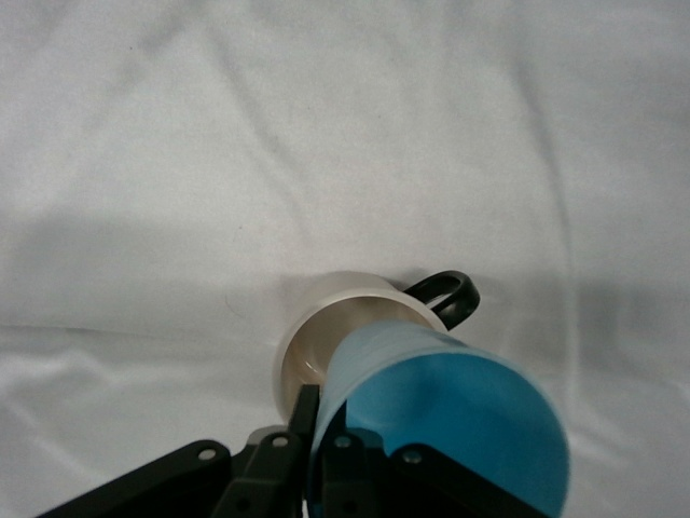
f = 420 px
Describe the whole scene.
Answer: A light blue cup with a brighter blue inside sits at the black gripper fingers at the bottom of the view, partly covering a white mug with a black handle. Behind them is a wrinkled white or pale grey cloth that fills the rest of the picture.
Report the depth value at the spot at pixel column 33, row 233. Reply in plain English.
Answer: The estimated depth of the spot at pixel column 33, row 233 from the camera is 26.9 cm.
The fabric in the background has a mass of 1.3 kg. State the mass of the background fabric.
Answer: 1.3 kg
Which is nearest the camera out of the blue cup at column 453, row 426 and the spot at pixel column 11, row 371? Reply in plain English.
Answer: Between the blue cup at column 453, row 426 and the spot at pixel column 11, row 371, the one closer to the camera is the blue cup at column 453, row 426.
Verify: the spot at pixel column 433, row 395 has smaller depth from the camera than the spot at pixel column 305, row 342. True or false?
Answer: True
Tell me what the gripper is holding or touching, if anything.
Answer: The gripper's black fingers appear to be gripping the side of a blue cup.
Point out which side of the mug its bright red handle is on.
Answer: The mug's handle is black, not red, and it sticks out to the right.
Quick one: depth of the spot at pixel column 292, row 294? Reply in plain English.
Answer: The spot at pixel column 292, row 294 sits 28.9 cm from the camera.
